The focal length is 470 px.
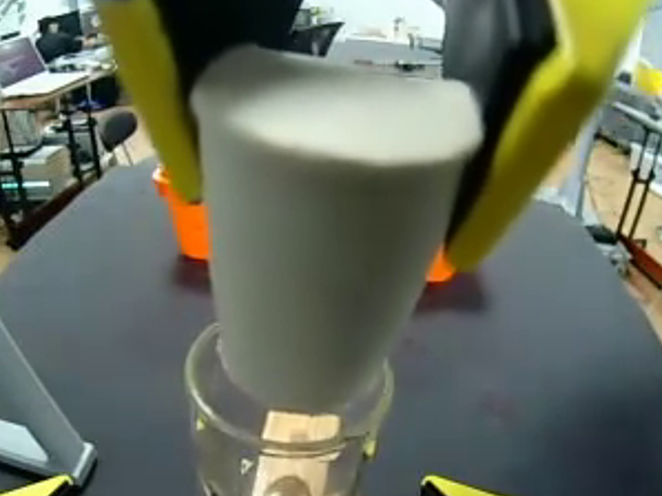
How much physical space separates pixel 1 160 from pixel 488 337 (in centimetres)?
256.5

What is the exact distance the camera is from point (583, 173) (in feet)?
7.191

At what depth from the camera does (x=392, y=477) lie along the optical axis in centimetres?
25.4

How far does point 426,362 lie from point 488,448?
86 mm

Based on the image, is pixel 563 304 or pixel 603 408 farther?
pixel 563 304

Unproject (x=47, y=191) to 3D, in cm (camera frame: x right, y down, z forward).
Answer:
(-147.0, -34.3, 215.3)

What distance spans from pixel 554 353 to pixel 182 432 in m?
0.303

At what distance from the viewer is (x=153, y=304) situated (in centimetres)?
37.8

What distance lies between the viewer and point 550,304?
0.426m

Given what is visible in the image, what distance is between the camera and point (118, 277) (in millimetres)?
409

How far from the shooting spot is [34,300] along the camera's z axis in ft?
1.216

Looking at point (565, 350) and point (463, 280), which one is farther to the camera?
point (463, 280)

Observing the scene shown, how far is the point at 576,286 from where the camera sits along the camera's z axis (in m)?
0.459

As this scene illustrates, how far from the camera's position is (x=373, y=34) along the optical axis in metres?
3.438

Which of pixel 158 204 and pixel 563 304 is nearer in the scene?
pixel 563 304

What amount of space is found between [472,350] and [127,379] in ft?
0.871

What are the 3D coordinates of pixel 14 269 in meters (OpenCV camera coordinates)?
(-0.327, 0.013, 0.411)
